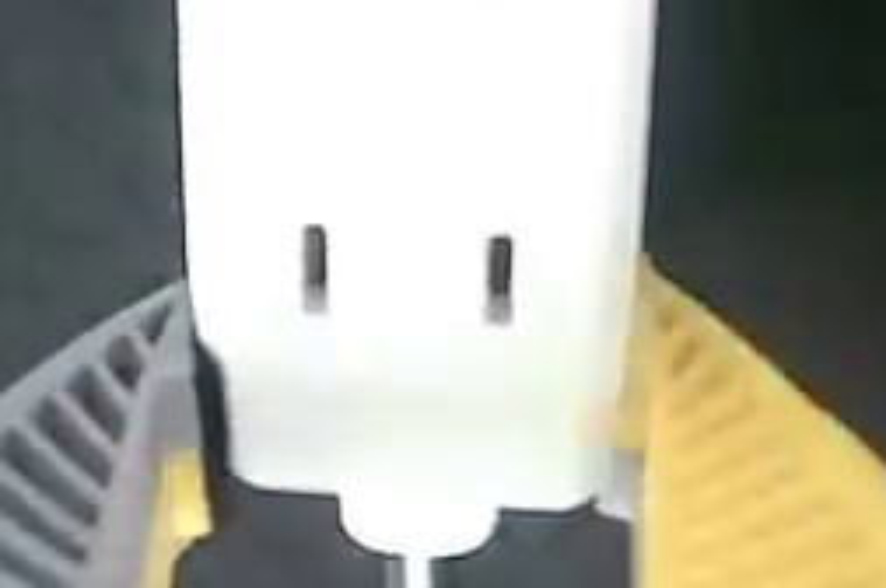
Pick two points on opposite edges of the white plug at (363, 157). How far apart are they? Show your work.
Physical span ≈ 3.2 cm
Edge pixels: (183, 157), (642, 157)
Span in pixels = 642 − 183 = 459 px
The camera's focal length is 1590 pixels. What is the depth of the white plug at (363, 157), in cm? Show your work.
Depth = focal length × physical span / span in pixels = 1590 × 3.2 / 459 = 11.1 cm
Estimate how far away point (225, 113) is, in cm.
10.9
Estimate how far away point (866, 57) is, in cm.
13.6
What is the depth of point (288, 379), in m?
0.114
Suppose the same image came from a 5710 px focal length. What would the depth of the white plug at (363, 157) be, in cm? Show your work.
Depth = focal length × physical span / span in pixels = 5710 × 3.2 / 459 = 39.8 cm
